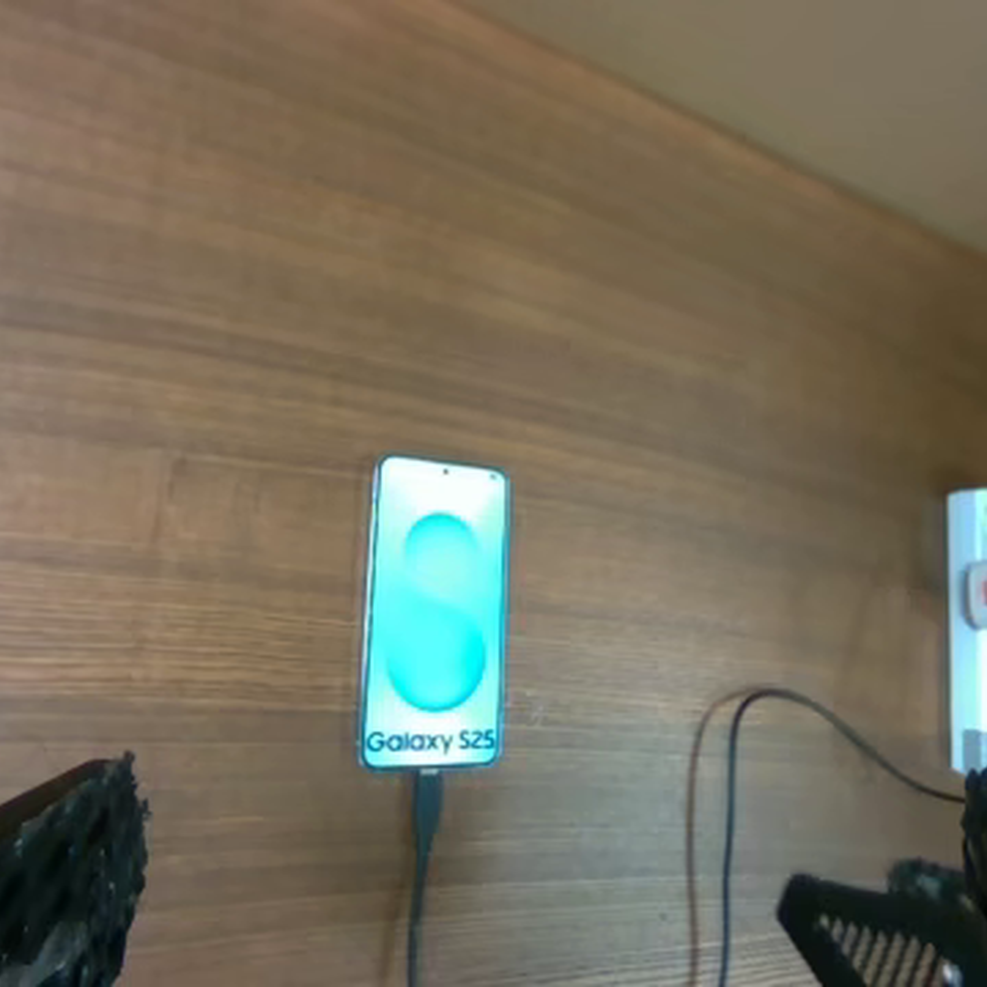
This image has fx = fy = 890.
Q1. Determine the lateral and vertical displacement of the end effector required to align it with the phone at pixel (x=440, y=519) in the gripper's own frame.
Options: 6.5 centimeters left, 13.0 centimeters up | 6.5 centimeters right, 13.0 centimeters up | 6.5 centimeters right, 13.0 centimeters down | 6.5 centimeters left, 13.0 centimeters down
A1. 6.5 centimeters left, 13.0 centimeters down

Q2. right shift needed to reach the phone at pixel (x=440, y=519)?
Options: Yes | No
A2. No

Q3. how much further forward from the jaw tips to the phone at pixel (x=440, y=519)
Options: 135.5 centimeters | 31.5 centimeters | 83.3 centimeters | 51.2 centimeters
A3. 31.5 centimeters

